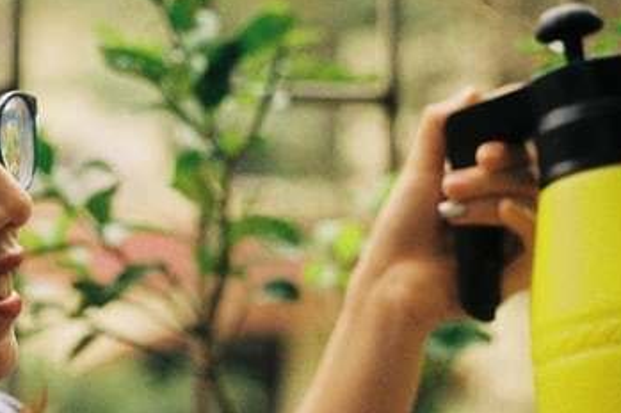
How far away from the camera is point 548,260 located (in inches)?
29.2

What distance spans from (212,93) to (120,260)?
0.18m

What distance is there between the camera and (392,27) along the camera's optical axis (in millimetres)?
1376

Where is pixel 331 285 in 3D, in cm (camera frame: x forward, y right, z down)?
(131, 2, 7)

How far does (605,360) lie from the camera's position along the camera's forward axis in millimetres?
711

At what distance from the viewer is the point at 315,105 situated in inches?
54.5

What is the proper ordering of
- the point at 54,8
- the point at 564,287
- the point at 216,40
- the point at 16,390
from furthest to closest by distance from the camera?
the point at 54,8 > the point at 16,390 > the point at 216,40 > the point at 564,287

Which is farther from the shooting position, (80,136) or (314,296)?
(80,136)

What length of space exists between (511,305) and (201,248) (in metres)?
0.33

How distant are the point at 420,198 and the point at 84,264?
1.45 feet

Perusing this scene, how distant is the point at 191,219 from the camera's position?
1.37 meters

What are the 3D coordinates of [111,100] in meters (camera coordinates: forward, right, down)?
(1.46, -0.20, -0.11)

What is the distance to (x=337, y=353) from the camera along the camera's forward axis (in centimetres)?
97

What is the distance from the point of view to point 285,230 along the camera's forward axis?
4.05 ft

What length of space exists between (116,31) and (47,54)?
3183 mm

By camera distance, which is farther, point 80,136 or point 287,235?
point 80,136

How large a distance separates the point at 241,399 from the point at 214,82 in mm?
409

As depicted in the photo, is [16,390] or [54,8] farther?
[54,8]

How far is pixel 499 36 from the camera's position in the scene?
3.15 metres

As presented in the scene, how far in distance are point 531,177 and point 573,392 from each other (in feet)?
0.49

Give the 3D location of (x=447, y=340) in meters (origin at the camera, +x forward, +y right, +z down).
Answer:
(1.26, 0.12, 0.12)

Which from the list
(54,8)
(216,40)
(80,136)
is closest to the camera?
(216,40)

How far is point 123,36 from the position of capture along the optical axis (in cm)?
117
